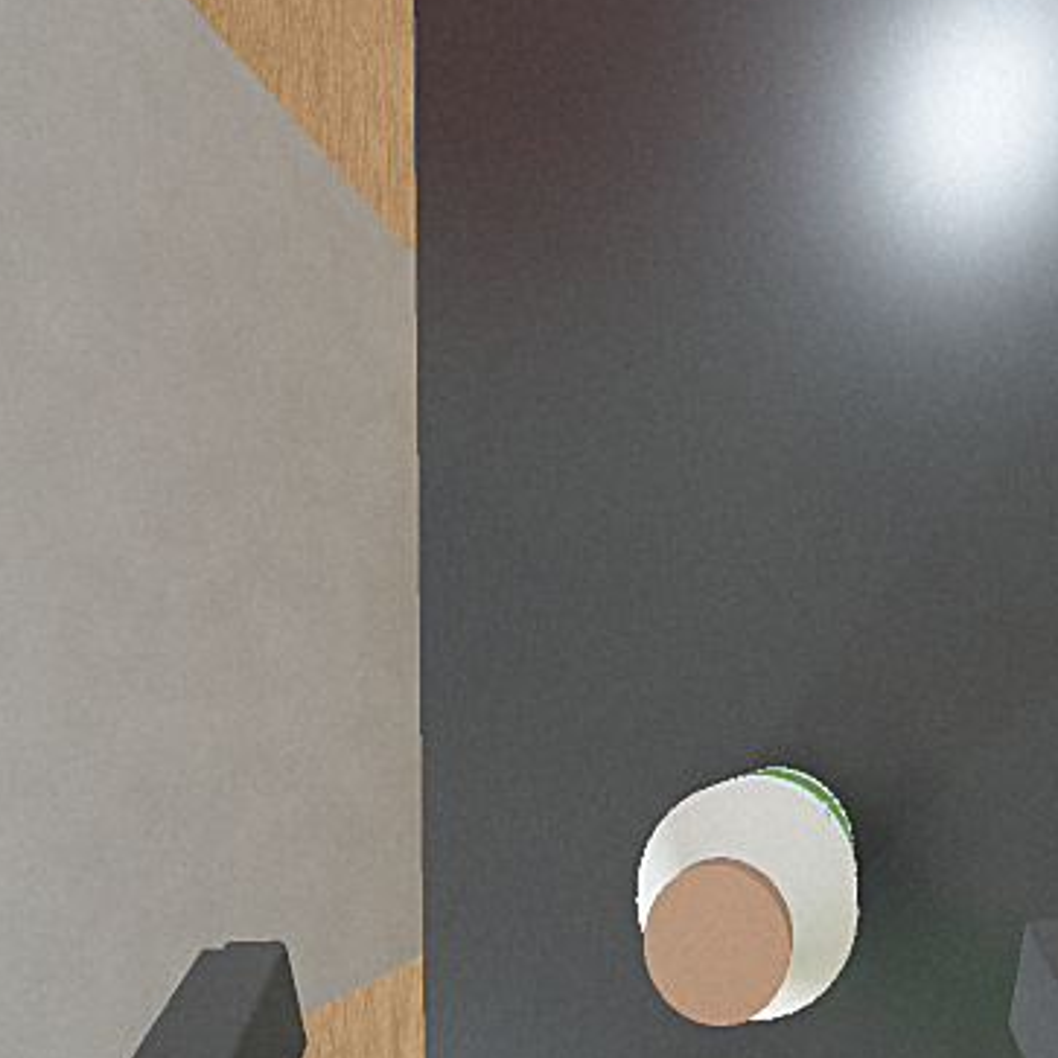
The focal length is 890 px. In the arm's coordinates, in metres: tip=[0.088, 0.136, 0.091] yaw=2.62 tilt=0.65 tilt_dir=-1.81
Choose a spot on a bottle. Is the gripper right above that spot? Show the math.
Bottle: pixel (735, 913)
Where the gripper would land if lowered straight down: (722, 898)
Offset right in the picture: about 0.001 m
Offset up in the picture: about -0.003 m
Picture right, in the arm's axes = (cos(yaw), sin(yaw)) = (cos(2.62), sin(2.62)) = (-0.867, 0.498)
Picture up, in the arm's axes = (-sin(yaw), cos(yaw)) = (-0.498, -0.867)
Move = offset right * picture right + offset up * picture up = 0.001 * (-0.867, 0.498) + (-0.003) * (-0.498, -0.867) = (0.001, 0.003) m
Target = tip + move = (0.088, 0.136) + (0.001, 0.003) = (0.089, 0.139) m
Length of the move = sqrt(0.001^2 + 0.003^2) = 0.003 m
Lined up (within 0.02 m)? 0.003 < 0.02, so yes
